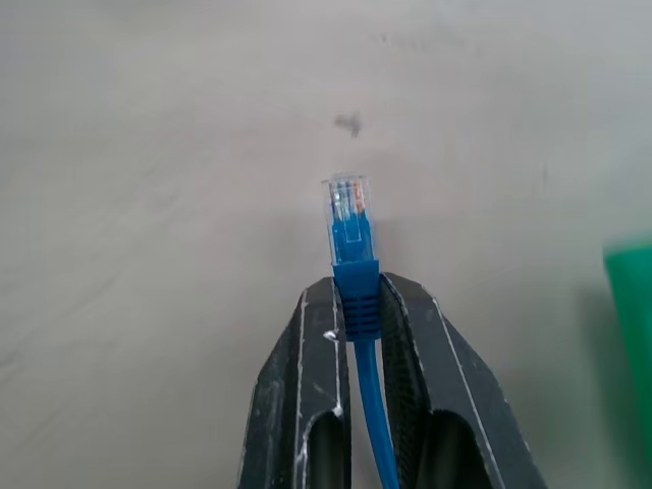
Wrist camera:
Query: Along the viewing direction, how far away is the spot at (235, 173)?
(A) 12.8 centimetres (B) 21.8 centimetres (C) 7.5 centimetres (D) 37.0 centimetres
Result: (A)
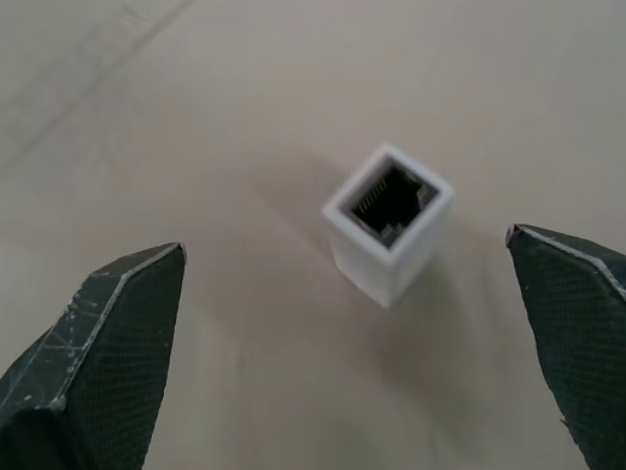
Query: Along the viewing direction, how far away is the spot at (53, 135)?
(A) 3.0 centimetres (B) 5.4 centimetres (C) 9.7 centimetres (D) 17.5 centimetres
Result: (D)
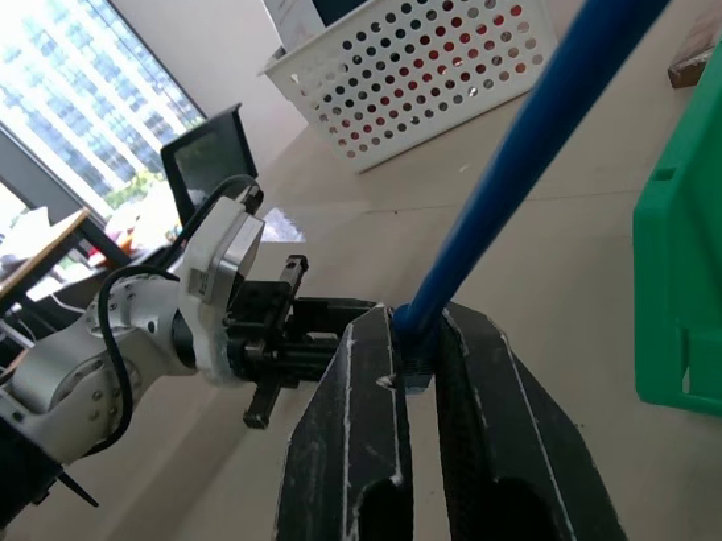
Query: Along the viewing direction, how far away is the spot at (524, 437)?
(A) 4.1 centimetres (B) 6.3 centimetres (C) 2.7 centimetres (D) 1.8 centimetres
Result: (B)
